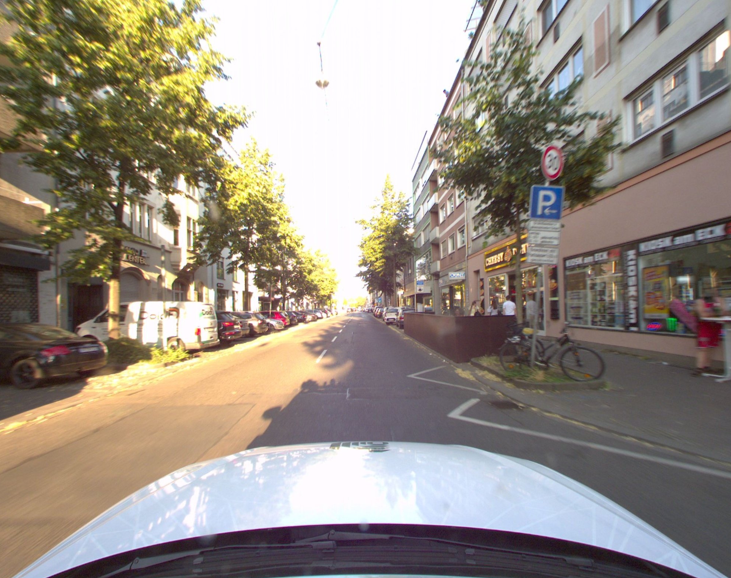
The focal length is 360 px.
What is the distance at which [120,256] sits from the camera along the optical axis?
10610 mm

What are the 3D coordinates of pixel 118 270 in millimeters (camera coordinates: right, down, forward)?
(-7559, -555, 10755)

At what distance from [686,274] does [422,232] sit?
2675 cm

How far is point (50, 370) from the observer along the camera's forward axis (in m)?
7.18

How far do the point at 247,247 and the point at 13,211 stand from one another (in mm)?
12837

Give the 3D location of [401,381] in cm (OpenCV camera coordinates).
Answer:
(73, 187, 730)

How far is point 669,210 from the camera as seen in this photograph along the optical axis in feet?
27.2

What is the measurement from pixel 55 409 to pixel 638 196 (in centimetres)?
1299

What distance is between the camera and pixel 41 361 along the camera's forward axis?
7171 mm

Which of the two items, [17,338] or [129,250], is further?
[129,250]

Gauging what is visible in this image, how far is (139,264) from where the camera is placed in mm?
19799

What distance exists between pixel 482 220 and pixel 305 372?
602 cm

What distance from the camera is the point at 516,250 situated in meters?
8.35

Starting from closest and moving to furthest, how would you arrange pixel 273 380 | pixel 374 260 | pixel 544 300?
pixel 273 380 < pixel 544 300 < pixel 374 260

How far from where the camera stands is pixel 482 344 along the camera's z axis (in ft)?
32.2

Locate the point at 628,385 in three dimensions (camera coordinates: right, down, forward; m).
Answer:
(4.49, 1.63, 6.20)

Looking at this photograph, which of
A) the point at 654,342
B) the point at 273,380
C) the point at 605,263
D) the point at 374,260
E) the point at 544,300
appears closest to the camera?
the point at 273,380

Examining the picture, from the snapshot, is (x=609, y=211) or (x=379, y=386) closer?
(x=379, y=386)

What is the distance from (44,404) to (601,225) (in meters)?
13.6

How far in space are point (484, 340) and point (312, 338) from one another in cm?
987

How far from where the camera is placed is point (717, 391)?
562 centimetres

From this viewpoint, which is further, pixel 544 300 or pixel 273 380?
pixel 544 300

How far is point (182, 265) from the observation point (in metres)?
23.6
